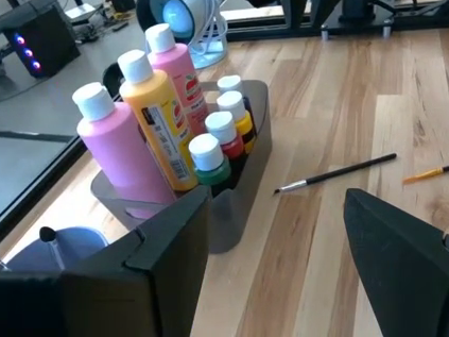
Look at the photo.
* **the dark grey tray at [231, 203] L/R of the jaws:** left
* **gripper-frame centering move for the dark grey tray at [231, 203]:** left by 2 centimeters, down by 9 centimeters
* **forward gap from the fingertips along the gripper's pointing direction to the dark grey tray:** 17 centimeters
